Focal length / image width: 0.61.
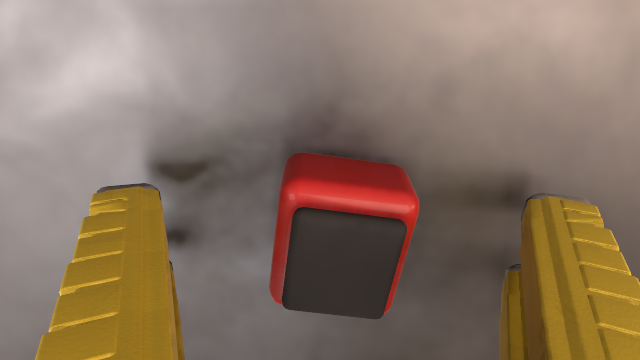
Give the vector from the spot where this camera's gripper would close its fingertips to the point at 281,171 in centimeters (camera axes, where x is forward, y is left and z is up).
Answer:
(0.1, 2.2, 2.5)

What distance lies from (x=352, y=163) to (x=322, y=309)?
0.159 ft

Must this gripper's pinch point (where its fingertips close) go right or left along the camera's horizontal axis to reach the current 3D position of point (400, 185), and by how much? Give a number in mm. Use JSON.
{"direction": "right", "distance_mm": 18}

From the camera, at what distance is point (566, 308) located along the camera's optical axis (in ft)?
0.279

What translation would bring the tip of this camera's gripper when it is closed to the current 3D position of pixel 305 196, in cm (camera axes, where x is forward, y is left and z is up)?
(-2.8, 1.2, 1.7)

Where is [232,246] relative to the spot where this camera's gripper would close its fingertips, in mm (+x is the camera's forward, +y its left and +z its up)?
(15, 43, -5)

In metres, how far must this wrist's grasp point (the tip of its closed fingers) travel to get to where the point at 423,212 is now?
0.035

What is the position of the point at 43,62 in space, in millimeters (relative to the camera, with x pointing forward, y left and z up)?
(129, 90, 38)

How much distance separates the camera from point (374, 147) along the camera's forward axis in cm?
14.1

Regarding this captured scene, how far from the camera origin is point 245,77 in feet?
0.429

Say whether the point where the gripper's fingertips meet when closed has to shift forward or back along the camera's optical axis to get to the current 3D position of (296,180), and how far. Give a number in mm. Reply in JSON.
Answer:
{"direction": "back", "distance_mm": 27}

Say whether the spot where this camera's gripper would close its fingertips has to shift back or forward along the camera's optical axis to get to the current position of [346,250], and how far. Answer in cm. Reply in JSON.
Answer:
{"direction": "back", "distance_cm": 2.8}

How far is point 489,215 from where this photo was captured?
0.503ft

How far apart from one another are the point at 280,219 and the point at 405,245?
0.040 metres

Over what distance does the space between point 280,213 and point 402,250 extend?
4.0 centimetres

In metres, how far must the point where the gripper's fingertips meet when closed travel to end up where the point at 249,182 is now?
0.040

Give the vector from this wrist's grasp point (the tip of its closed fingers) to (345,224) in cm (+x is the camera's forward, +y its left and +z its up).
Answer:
(-3.2, 0.0, 0.9)

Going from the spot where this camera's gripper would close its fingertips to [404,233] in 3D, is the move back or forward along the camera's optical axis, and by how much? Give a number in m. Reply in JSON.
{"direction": "back", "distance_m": 0.030}

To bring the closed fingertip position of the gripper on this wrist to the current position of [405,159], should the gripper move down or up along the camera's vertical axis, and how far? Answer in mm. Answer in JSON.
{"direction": "up", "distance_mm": 29}

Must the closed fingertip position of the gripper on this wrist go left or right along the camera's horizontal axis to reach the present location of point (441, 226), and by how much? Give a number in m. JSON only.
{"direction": "right", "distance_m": 0.040}
